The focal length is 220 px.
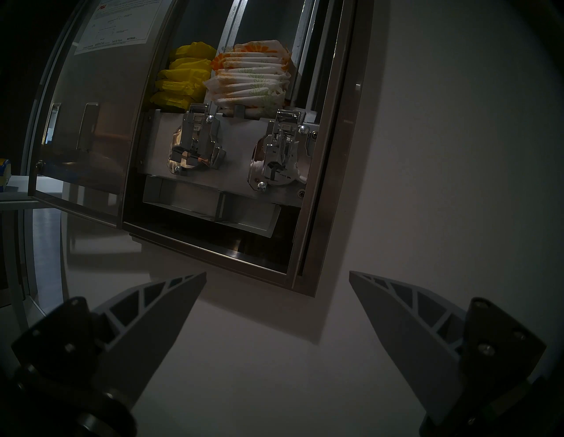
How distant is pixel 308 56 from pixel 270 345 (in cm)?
41.4

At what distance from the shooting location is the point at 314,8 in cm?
24.8

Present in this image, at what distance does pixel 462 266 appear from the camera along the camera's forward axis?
9.67 inches

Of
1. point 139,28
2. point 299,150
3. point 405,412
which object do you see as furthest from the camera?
point 139,28

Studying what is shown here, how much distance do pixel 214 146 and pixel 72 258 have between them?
1.584 ft

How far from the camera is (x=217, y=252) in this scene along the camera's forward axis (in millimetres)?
272

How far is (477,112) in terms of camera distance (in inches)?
9.06

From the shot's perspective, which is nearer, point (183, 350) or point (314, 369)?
point (314, 369)

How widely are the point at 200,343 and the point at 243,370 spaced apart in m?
0.086

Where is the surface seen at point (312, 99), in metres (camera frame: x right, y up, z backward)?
(0.042, 0.147, -0.258)

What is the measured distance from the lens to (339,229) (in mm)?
284

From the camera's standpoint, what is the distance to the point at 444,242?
251 mm

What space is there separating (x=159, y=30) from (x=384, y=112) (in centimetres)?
37.4

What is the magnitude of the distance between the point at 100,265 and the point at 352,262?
49.4cm

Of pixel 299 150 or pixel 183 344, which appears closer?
pixel 299 150

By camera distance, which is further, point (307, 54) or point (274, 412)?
point (274, 412)

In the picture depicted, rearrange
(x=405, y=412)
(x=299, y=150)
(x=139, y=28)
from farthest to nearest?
(x=139, y=28)
(x=405, y=412)
(x=299, y=150)

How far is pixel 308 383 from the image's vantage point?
30.3 cm

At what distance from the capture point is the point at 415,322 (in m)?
0.062

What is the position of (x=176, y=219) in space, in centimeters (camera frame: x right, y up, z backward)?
(-14.7, -0.4, -30.1)

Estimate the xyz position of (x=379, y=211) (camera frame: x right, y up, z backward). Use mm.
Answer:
(130, 7, -271)

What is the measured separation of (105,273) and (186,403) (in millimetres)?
315

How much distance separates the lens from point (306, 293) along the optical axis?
11.45 inches
